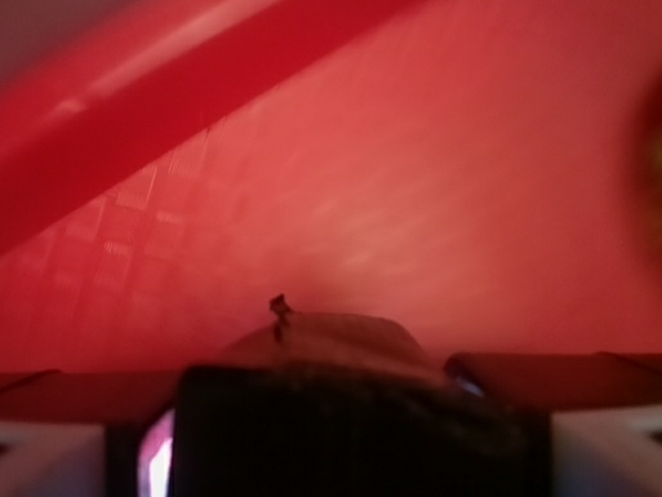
Estimate the distance between the camera and point (235,146). [cm] Leave out the unit. 10.2
Please tell me the depth of point (412,243) as seen from the camera. [cm] Leave out the unit. 10.1
Measure point (434,187) to point (235,146), straight line. [cm] Leave out the unit. 4.9
